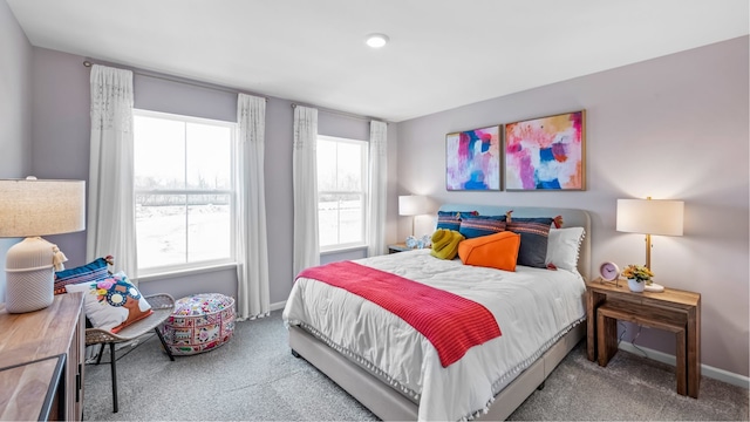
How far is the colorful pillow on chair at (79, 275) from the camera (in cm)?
225.6
